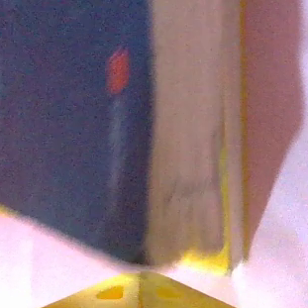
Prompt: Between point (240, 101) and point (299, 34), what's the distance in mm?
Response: 26 millimeters

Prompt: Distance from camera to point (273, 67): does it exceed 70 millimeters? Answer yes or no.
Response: yes

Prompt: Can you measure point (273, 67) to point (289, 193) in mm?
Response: 39 millimeters

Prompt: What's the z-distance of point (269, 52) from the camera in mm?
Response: 121 millimeters

